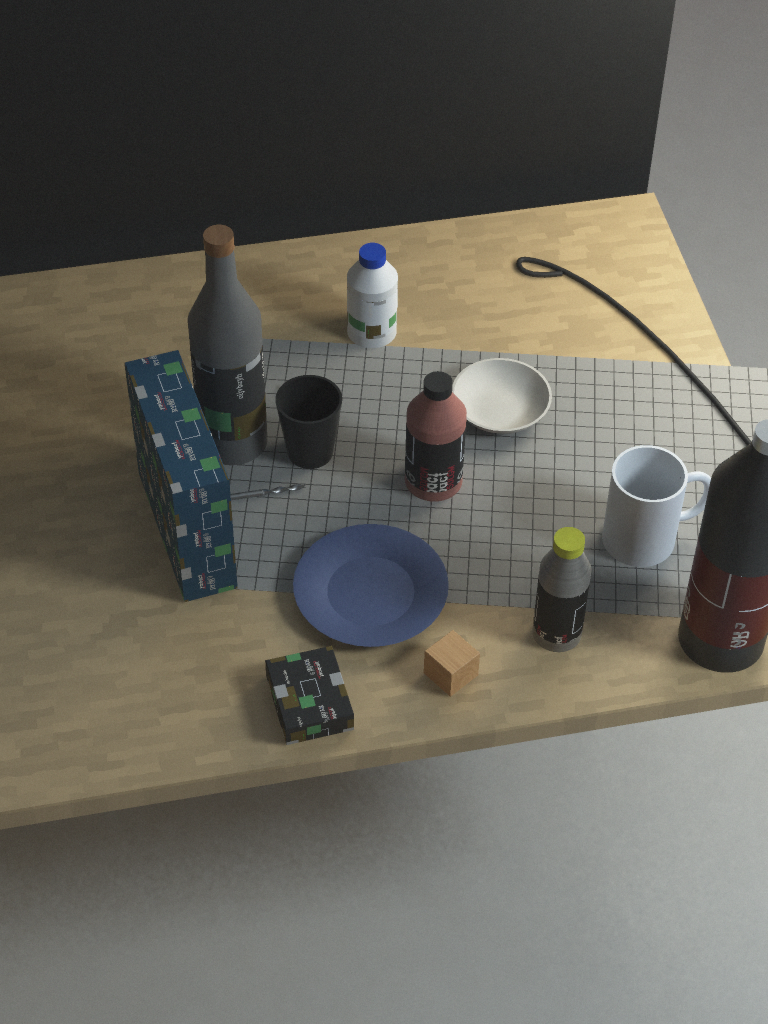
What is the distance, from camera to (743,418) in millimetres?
2158

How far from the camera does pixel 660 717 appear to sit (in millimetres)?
1927

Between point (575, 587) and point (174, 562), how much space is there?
1.368 ft

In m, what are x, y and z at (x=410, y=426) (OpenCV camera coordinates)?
(0.028, -0.089, 2.006)

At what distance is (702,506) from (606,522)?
104mm

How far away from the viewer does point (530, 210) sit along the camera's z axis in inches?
93.72

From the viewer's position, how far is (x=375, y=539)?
2.024 m

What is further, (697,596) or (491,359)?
(491,359)

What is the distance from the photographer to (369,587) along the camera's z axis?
199.2 cm

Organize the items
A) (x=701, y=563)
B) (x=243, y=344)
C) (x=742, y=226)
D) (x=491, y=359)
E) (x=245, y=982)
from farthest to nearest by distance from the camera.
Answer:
1. (x=742, y=226)
2. (x=245, y=982)
3. (x=491, y=359)
4. (x=243, y=344)
5. (x=701, y=563)

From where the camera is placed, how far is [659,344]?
222.5 cm

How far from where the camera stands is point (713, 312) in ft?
10.386

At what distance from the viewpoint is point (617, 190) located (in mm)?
2458

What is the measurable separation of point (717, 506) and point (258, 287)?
2.414 ft

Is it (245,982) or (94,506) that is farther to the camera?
(245,982)

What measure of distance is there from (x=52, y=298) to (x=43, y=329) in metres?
0.052

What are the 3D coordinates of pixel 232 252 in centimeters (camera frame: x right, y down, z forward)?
(-15.0, -25.8, 190.9)
